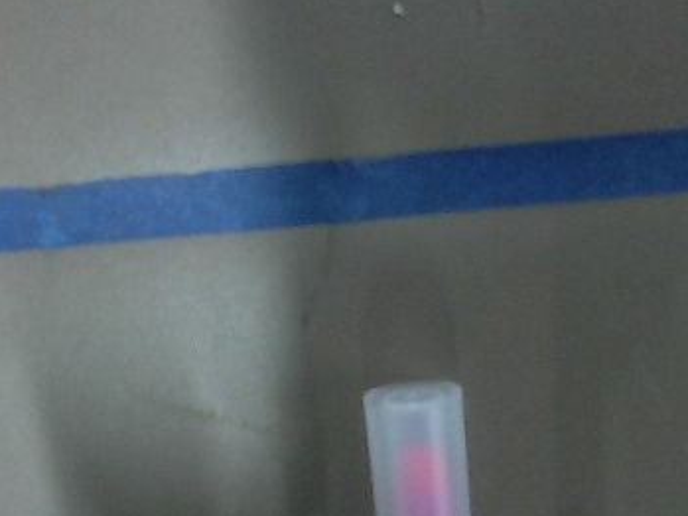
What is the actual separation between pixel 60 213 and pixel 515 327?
0.264 ft

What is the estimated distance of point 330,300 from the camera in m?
0.16

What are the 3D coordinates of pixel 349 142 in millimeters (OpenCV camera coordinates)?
(1, -19, 156)

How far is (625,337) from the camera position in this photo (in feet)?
0.52

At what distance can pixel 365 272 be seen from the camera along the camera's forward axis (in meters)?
0.16

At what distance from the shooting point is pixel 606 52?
15.2cm

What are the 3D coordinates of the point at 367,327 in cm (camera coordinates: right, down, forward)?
(0.4, 1.2, 15.9)

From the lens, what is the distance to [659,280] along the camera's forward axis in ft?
0.51

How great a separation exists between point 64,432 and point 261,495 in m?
0.04

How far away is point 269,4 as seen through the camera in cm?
15.4

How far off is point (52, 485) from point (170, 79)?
2.94 inches

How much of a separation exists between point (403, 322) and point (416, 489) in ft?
0.10

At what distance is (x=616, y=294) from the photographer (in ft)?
0.51

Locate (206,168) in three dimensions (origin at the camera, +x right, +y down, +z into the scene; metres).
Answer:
(-0.023, -0.015, 0.157)

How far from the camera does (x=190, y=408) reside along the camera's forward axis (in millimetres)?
162

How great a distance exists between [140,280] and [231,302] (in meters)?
0.02

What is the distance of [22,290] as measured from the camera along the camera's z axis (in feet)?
0.53

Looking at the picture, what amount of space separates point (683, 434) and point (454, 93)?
0.237 feet
